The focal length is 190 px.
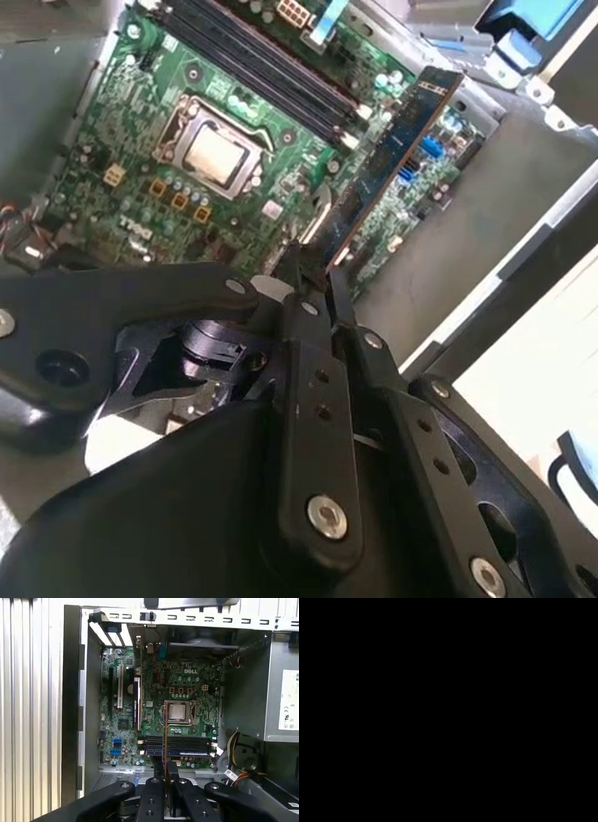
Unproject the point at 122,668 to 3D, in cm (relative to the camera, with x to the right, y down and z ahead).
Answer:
(-5.4, -8.6, 36.5)

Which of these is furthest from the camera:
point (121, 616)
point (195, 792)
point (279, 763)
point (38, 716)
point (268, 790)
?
point (38, 716)

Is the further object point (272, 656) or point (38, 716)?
point (38, 716)

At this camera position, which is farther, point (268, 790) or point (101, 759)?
point (101, 759)

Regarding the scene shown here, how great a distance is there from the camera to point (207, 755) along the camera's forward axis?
1.200 ft

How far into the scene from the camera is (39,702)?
394mm

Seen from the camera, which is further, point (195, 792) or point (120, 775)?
point (120, 775)

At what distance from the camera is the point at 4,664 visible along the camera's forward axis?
0.390 meters

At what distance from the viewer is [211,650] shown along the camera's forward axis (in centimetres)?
25.7

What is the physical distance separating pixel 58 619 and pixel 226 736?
43.3cm

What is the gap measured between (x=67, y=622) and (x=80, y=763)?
0.173 meters

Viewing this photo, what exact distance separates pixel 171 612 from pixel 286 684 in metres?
0.174

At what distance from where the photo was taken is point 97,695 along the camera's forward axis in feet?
1.181

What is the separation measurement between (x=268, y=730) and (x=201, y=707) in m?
0.152

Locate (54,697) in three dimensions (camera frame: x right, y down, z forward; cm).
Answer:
(-20.4, -3.1, 39.3)

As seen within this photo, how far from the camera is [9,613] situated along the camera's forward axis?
1.257 feet

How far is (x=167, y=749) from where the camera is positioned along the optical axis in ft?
1.231

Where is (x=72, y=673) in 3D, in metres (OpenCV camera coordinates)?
(-0.093, -0.046, 0.223)

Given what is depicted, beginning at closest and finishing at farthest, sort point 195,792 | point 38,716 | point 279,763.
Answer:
point 195,792
point 279,763
point 38,716

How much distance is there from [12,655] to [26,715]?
0.131m

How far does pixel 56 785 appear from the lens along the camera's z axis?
1.333 ft

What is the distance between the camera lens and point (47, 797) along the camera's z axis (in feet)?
1.338

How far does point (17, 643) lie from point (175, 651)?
1.124ft
